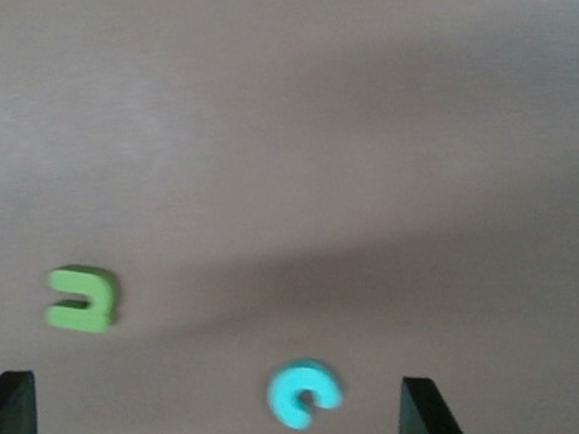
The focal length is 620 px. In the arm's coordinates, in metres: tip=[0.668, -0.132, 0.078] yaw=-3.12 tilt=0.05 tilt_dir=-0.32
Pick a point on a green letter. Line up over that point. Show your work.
Green letter: pixel (85, 306)
Going straight down, the gripper lands at: (243, 312)
Error right in the picture ≈ -0.063 m
Error up in the picture ≈ 0.003 m
Picture right, in the arm's axes = (cos(yaw), sin(yaw)) = (cos(-3.12), sin(-3.12)) = (-1.000, -0.022)
Picture up, in the arm's axes = (-sin(yaw), cos(yaw)) = (0.022, -1.000)
Move = error right × picture right + error up × picture up = -0.063 × (-1.000, -0.022) + 0.003 × (0.022, -1.000) = (0.063, -0.002) m
Goal = tip + move = (0.668, -0.132) + (0.063, -0.002) = (0.731, -0.134) m
Distance to move = √(0.063² + (-0.002)²) = 0.063 m
Already lined up (within 0.02 m)? 0.063 ≥ 0.02, so no
